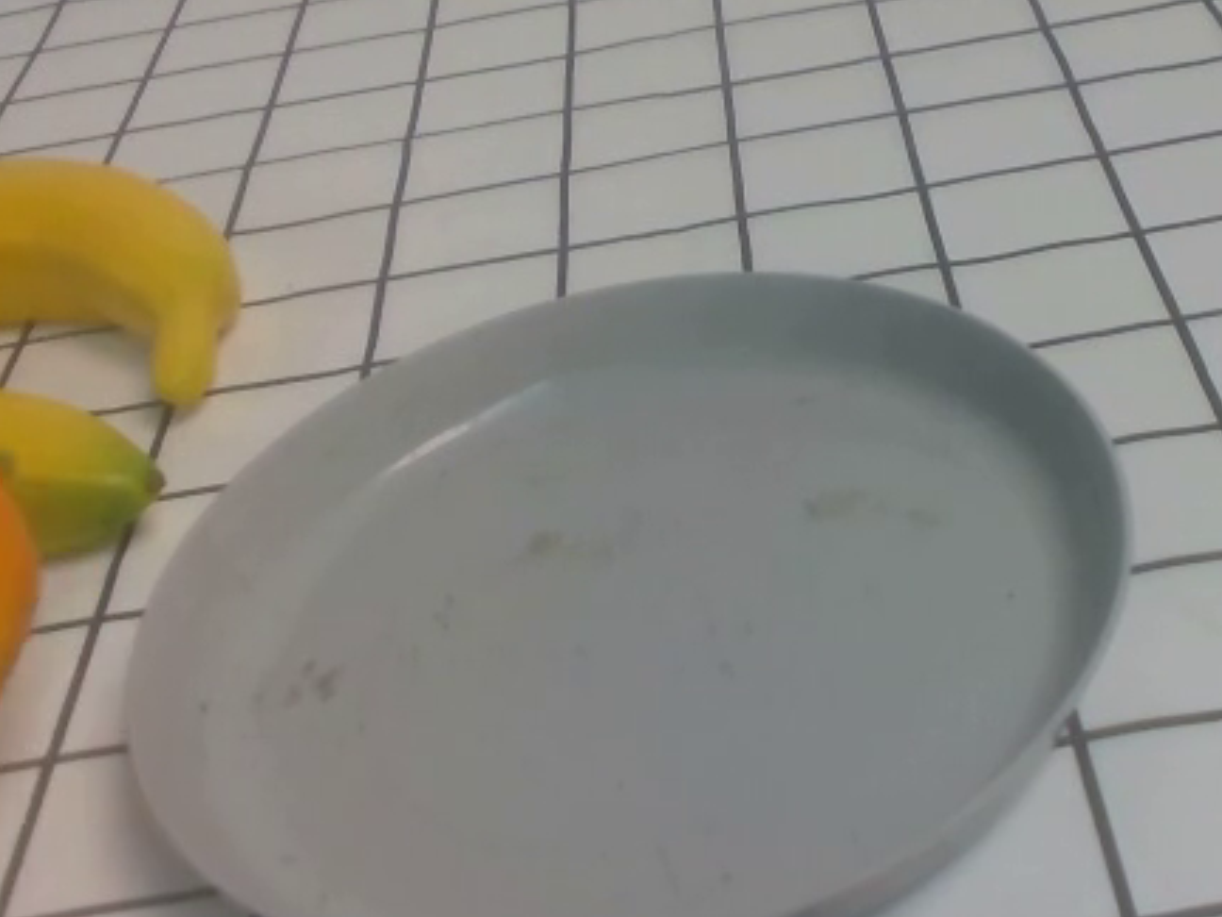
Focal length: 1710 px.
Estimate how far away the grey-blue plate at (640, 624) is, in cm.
31.3
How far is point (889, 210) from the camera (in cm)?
44.7
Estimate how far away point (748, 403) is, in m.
0.389
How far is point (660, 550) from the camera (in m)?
0.355
